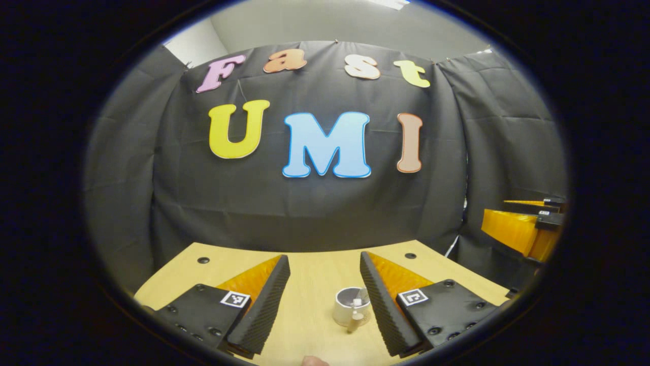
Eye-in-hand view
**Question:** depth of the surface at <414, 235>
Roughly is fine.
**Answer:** 73 centimeters

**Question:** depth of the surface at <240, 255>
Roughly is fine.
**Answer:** 59 centimeters

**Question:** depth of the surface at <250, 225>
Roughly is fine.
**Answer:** 66 centimeters

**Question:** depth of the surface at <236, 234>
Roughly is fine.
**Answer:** 65 centimeters

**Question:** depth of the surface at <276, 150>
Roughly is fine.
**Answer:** 64 centimeters

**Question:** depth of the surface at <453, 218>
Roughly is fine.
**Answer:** 74 centimeters

